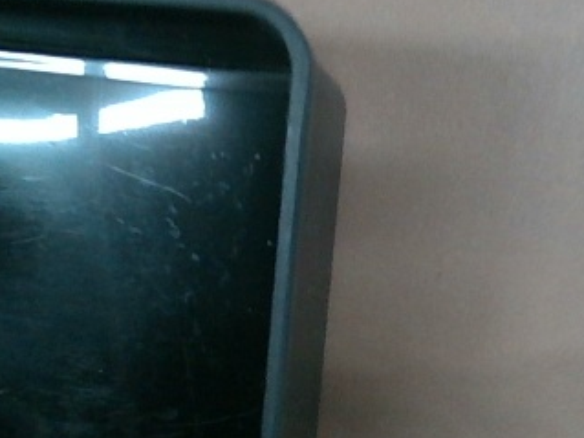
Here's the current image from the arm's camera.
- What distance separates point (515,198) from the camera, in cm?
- About 22.9 cm.
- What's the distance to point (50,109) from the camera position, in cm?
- About 25.8 cm.
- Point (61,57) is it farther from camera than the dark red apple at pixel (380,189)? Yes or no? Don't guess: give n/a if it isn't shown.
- n/a
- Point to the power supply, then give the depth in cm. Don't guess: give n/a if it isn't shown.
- n/a
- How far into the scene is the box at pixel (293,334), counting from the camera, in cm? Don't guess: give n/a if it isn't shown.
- About 17.7 cm.
